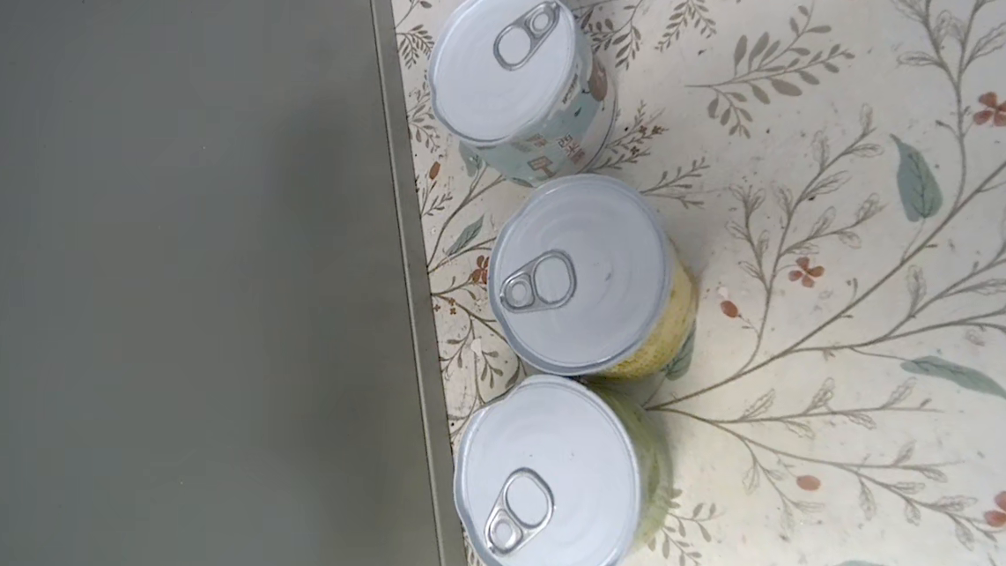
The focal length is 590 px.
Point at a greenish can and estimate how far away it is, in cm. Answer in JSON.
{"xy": [550, 480], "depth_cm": 22.5}
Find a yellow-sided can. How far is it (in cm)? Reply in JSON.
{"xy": [580, 273], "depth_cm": 23.3}
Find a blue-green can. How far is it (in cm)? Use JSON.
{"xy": [507, 65], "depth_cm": 26.7}
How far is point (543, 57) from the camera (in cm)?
25.9
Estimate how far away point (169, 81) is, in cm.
21.7
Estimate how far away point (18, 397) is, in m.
0.150
